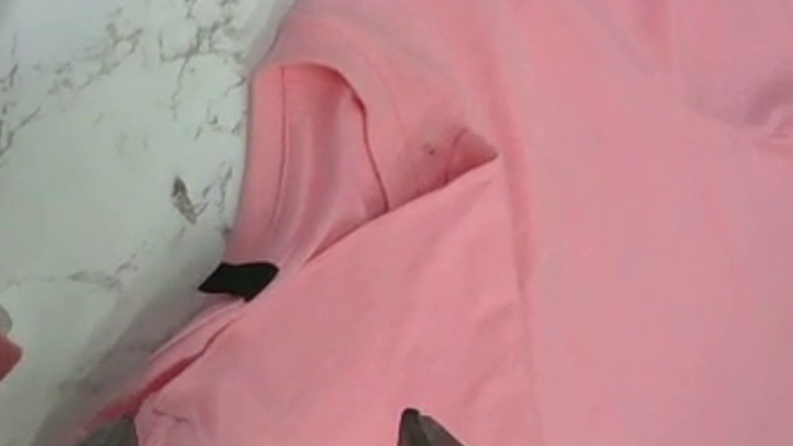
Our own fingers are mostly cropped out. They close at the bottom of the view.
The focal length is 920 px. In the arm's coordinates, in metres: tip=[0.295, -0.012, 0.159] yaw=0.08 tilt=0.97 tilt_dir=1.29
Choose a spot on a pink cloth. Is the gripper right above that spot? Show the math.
Pink cloth: at (550, 217)
Going straight down, the gripper lands at: (44, 389)
Offset right in the image ≈ 0.202 m
Offset up in the image ≈ 0.062 m
Image right, in the arm's axes = (cos(yaw), sin(yaw)) = (cos(0.08), sin(0.08)) = (0.997, 0.080)
Image up, in the arm's axes = (-sin(yaw), cos(yaw)) = (-0.080, 0.997)
Move = offset right * image right + offset up * image up = 0.202 * (0.997, 0.080) + 0.062 * (-0.080, 0.997) = (0.196, 0.078) m
Goal = tip + move = (0.295, -0.012) + (0.196, 0.078) = (0.491, 0.066) m
Distance to move = sqrt(0.196^2 + 0.078^2) = 0.211 m
Lined up (within 0.02 m)? 0.211 >= 0.02, so no
